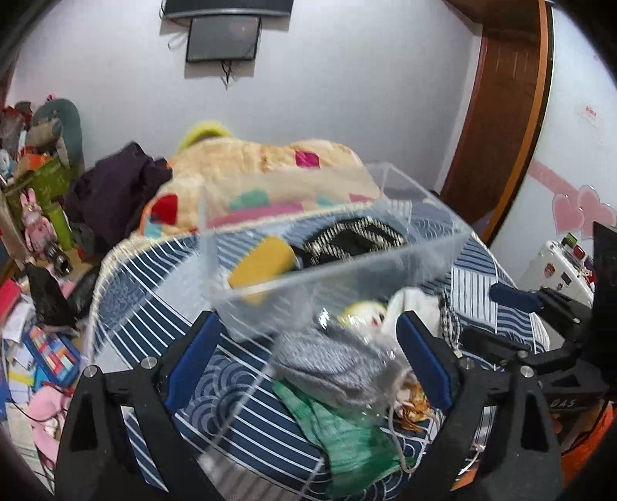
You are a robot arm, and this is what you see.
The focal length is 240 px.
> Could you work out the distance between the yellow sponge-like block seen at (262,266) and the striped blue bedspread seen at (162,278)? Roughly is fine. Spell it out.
One hundred twenty-eight millimetres.
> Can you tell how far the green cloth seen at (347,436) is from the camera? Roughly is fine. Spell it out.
One hundred eleven millimetres.
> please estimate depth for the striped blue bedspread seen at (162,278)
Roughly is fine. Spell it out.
Two hundred twenty-seven millimetres.
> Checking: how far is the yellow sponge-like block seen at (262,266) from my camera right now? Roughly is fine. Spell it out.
Two hundred two millimetres.
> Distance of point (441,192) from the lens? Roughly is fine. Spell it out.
Two thousand one hundred sixty-one millimetres.
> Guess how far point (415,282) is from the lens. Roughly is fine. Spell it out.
Two hundred thirty-nine millimetres.
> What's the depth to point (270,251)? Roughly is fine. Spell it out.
Two hundred twelve millimetres.
